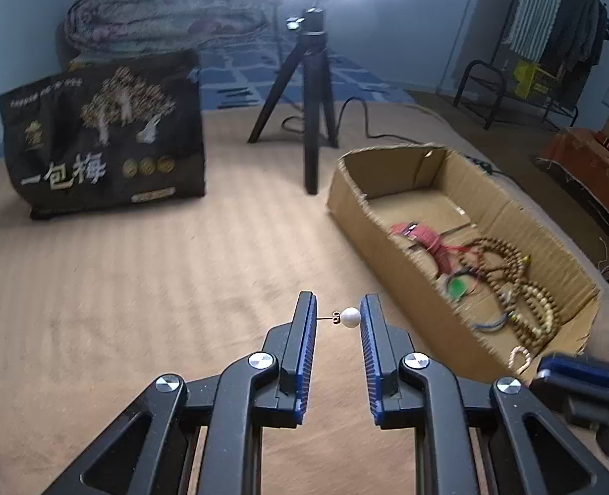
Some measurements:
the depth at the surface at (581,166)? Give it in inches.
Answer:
41.0 inches
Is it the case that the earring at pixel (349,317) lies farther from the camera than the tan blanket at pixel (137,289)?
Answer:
Nope
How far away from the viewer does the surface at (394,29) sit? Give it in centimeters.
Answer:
141.0 centimeters
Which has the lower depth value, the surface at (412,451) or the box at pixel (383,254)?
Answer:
The surface at (412,451)
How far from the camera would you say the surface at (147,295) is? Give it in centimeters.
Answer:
22.2 centimeters
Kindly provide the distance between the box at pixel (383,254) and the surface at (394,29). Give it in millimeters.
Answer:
1805 millimeters
